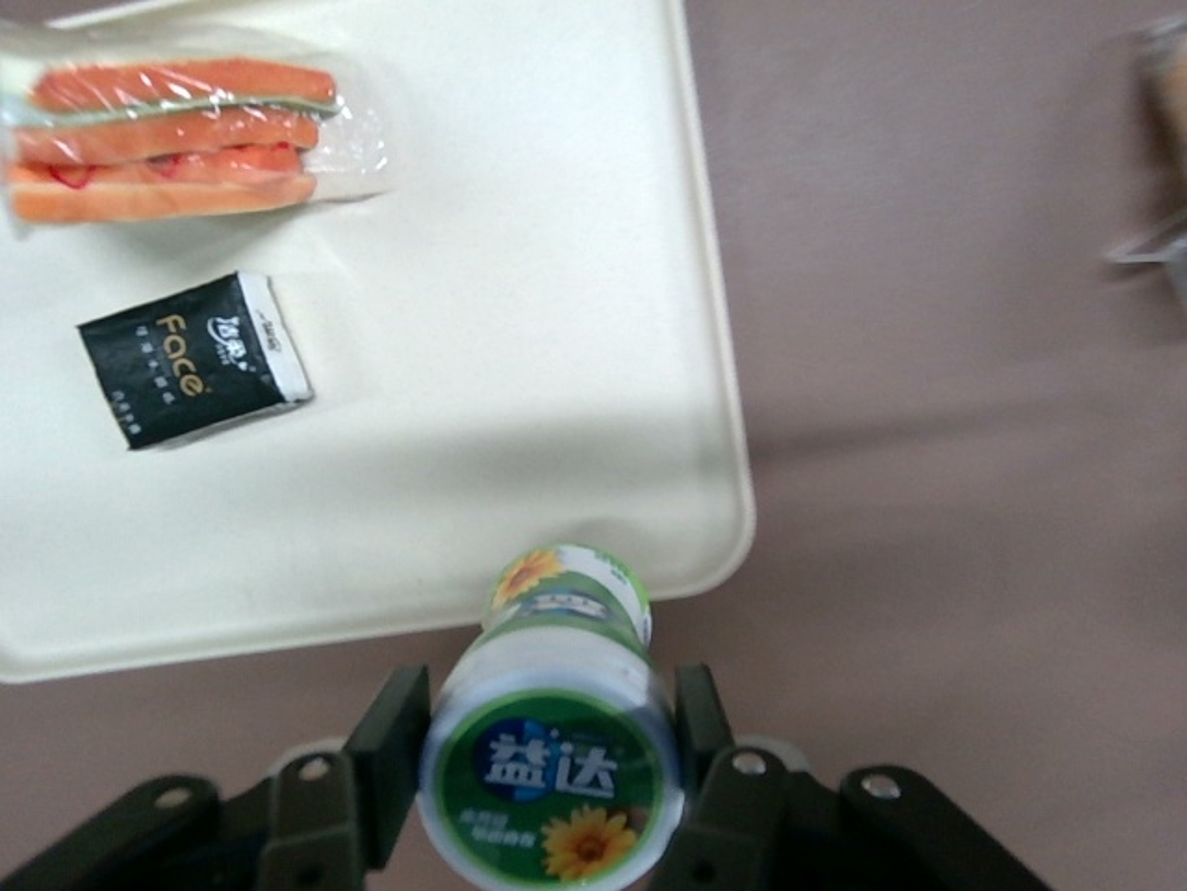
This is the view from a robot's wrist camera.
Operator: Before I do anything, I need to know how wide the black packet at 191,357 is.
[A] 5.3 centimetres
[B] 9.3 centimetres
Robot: [A] 5.3 centimetres
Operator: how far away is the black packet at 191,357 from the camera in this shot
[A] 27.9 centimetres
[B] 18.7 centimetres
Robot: [A] 27.9 centimetres
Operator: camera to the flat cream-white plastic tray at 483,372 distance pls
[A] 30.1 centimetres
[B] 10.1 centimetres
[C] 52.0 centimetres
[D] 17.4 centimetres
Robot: [A] 30.1 centimetres
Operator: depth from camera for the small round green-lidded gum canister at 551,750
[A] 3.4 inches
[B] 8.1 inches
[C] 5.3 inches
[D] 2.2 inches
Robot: [C] 5.3 inches
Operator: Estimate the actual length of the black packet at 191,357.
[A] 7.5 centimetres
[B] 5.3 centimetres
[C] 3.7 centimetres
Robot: [A] 7.5 centimetres
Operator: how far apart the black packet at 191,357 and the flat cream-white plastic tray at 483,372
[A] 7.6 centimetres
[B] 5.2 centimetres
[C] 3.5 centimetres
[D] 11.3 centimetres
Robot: [D] 11.3 centimetres
